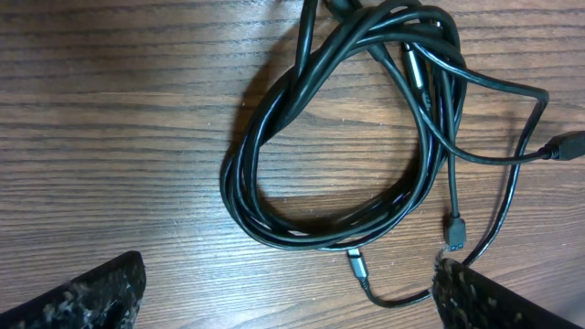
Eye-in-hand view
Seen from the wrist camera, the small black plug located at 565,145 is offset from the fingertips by 170 millimetres to the right.
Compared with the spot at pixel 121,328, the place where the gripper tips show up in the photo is higher.
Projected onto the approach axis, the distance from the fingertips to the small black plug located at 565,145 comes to 99 millimetres.
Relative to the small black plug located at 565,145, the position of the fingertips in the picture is lower.
